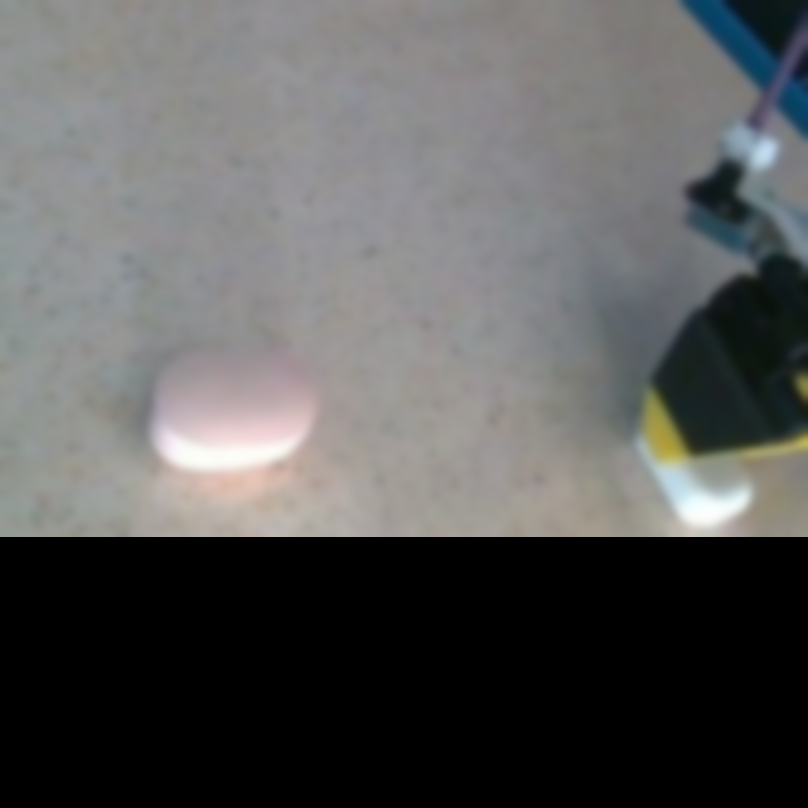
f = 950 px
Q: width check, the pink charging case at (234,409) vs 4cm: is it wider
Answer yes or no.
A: Yes
